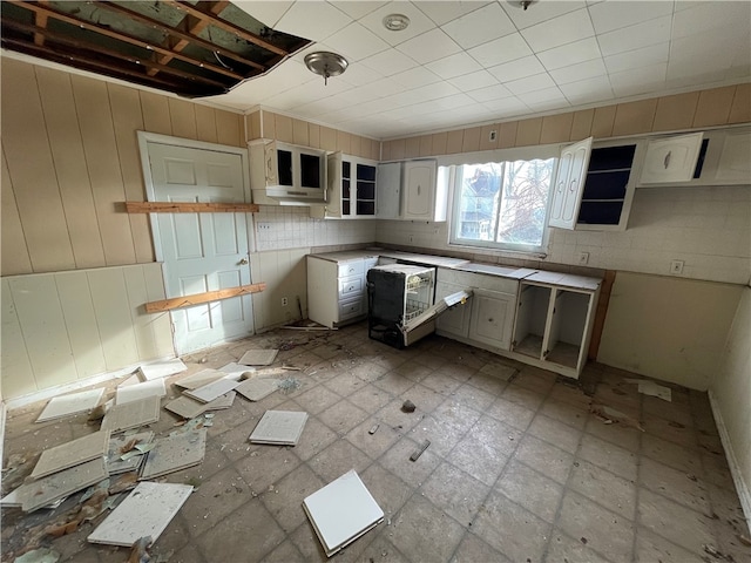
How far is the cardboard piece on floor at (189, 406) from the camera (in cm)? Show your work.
Endpoints: (168, 401), (202, 414)
Physical size ≈ 28.2 cm
Size in pixels = sqrt((202 - 168)^2 + (414 - 401)^2) = 36 px
Focal length ≈ 300 px
Distance from the camera = focal length * physical size / size in pixels = 300 * 28.2 / 36 = 235.0 cm
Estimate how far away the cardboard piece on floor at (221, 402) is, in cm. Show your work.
Endpoints: (206, 410), (236, 393)
Physical size ≈ 27.0 cm
Size in pixels = sqrt((236 - 206)^2 + (410 - 393)^2) = 34 px
Distance from the camera = focal length * physical size / size in pixels = 300 * 27.0 / 34 = 238.2 cm
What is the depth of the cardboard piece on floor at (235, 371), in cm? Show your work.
Endpoints: (220, 368), (252, 376)
Physical size ≈ 31.7 cm
Size in pixels = sqrt((252 - 220)^2 + (376 - 368)^2) = 33 px
Distance from the camera = focal length * physical size / size in pixels = 300 * 31.7 / 33 = 288.2 cm
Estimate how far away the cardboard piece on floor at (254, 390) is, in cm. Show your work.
Endpoints: (234, 388), (278, 388)
Physical size ≈ 38.0 cm
Size in pixels = 278 - 234 = 44 px
Distance from the camera = focal length * physical size / size in pixels = 300 * 38.0 / 44 = 259.1 cm
